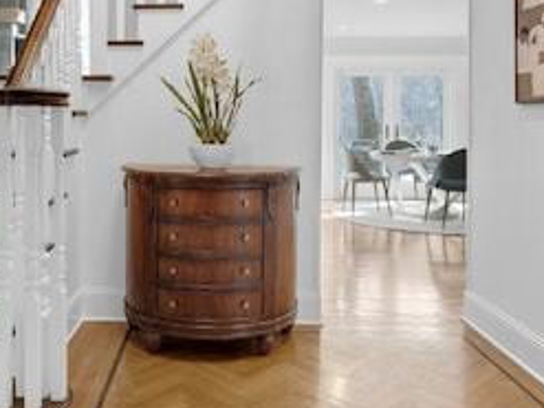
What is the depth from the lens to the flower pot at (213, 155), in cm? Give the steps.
Edge pixels: (188, 151), (233, 155)
Physical size parallel to the image plane ≈ 21.7 cm
Size in the image = sqrt((233 - 188)^2 + (155 - 151)^2) = 45 px
Focal length ≈ 640 px
Distance = focal length * physical size / size in the image = 640 * 21.7 / 45 = 308.6 cm
